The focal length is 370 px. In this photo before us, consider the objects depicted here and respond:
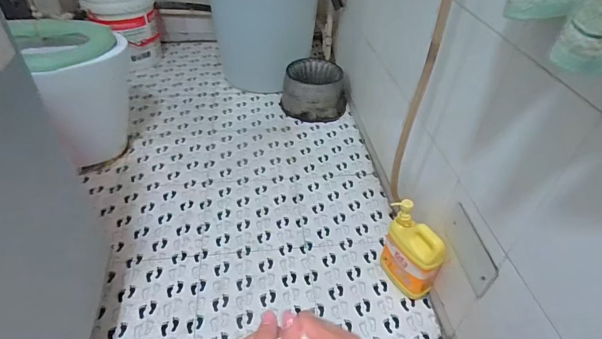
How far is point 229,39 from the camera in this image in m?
1.716

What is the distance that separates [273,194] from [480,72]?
0.754 metres

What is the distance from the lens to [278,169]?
4.486 ft

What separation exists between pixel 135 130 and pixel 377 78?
0.970m

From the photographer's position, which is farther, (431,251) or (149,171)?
(149,171)

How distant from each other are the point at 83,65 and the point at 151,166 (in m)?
0.391

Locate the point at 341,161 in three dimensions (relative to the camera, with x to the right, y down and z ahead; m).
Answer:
(0.151, -0.030, 1.406)

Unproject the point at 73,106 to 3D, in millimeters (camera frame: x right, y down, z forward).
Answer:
(-710, -195, 1166)

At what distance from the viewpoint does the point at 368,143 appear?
1459 millimetres

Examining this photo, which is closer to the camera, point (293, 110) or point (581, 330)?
point (581, 330)

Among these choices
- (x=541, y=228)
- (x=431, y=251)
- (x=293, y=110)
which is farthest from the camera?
(x=293, y=110)

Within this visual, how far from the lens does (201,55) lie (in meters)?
2.045

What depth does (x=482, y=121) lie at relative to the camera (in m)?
0.721

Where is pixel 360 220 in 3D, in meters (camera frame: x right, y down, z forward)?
(0.188, 0.162, 1.193)

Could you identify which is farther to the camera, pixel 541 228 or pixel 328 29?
pixel 328 29

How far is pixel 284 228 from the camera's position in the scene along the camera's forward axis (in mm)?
1161

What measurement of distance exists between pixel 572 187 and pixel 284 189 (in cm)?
87.5

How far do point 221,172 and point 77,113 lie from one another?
48.8 centimetres

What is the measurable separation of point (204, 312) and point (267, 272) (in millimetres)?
194

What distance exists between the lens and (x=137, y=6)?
1.695 metres

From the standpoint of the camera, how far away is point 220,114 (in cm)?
161.7

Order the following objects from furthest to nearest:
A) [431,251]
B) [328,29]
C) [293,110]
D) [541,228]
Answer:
1. [328,29]
2. [293,110]
3. [431,251]
4. [541,228]

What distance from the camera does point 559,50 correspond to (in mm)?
365
